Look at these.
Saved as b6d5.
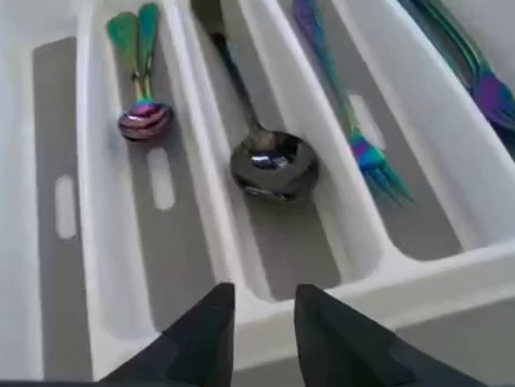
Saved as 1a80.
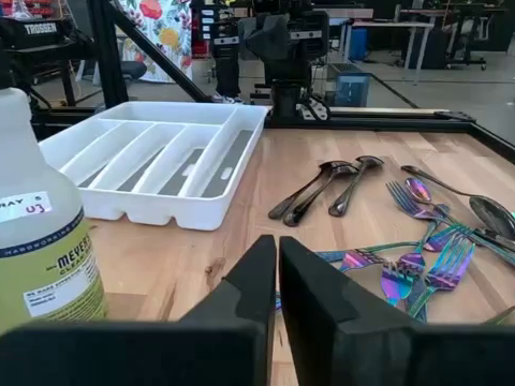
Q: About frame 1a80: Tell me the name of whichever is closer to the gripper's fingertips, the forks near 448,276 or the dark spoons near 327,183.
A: forks
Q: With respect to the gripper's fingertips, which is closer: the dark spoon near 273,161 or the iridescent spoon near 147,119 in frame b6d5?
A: dark spoon
